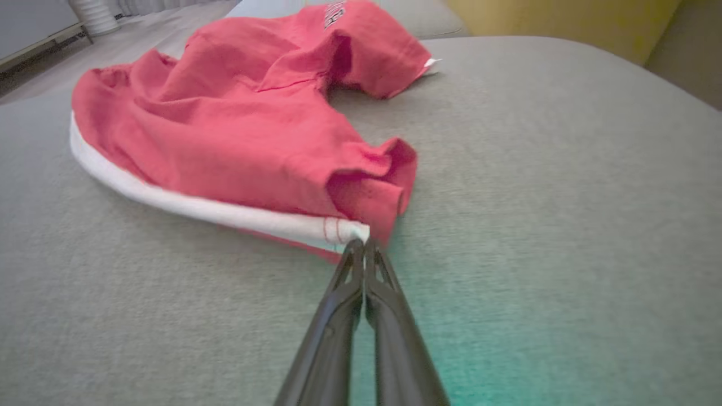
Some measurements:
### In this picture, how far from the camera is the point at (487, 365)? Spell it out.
Ten centimetres.

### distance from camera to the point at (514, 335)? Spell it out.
Eleven centimetres.

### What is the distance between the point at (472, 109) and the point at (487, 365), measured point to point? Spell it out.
Seventeen centimetres.

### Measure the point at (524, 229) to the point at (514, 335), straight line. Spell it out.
Five centimetres.

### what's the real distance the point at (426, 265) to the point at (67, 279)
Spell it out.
Seventeen centimetres.

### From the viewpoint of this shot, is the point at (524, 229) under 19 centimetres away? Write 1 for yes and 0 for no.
1

